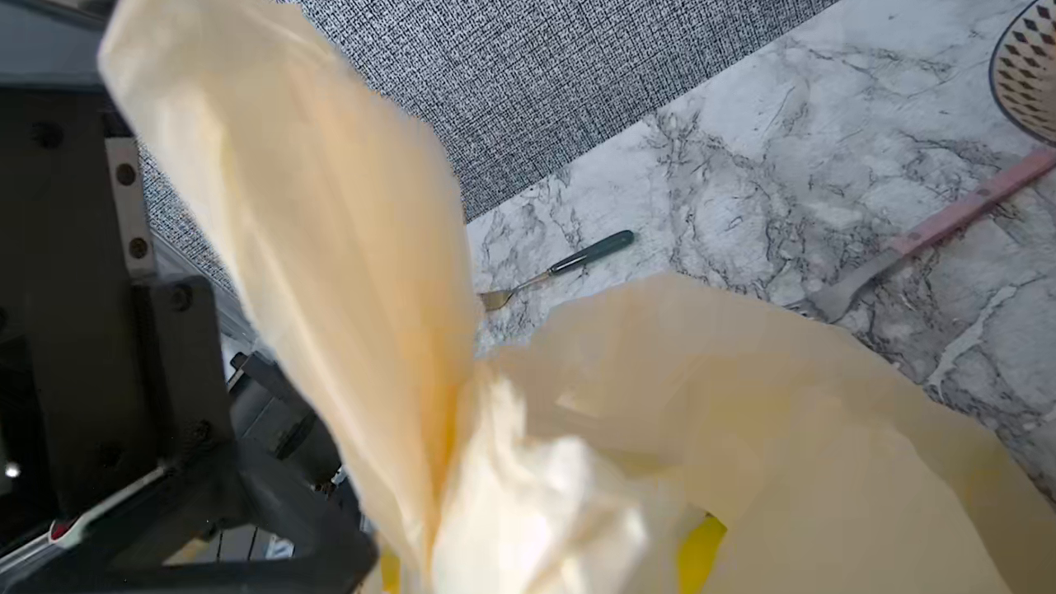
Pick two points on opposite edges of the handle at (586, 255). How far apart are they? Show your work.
Real span ≈ 9.0 cm
Edges: (548, 274), (633, 233)
Span in the image = √((633 - 548)² + (274 - 233)²) = 94 px
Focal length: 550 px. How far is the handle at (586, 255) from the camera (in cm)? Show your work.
Distance = focal length · real span / span in the image = 550 · 9.0 / 94 = 52.7 cm
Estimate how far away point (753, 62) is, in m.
0.586
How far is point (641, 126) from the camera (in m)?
0.631
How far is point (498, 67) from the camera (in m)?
0.669
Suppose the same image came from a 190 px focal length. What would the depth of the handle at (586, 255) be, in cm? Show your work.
Distance = focal length · real span / span in the image = 190 · 9.0 / 94 = 18.2 cm
